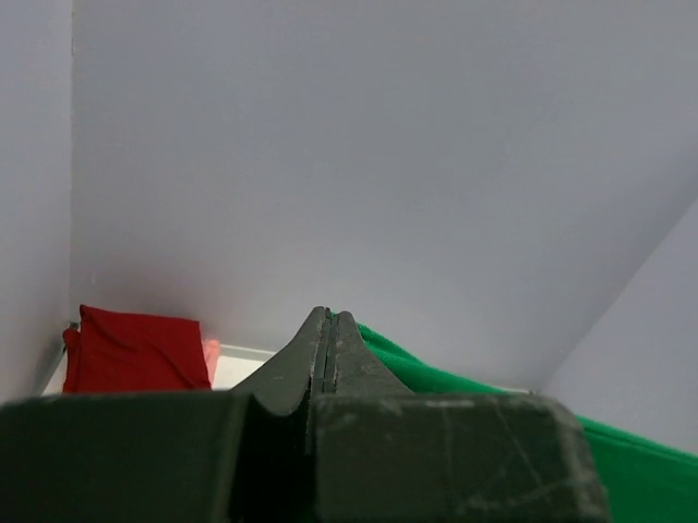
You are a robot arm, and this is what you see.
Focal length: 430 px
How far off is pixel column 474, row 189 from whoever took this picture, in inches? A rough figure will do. 32
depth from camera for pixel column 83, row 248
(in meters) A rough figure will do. 0.77
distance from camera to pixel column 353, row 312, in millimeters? 943
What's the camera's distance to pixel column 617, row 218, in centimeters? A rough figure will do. 89
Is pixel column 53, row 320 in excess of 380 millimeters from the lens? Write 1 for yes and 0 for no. 1
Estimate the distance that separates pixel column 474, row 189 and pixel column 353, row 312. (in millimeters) 363
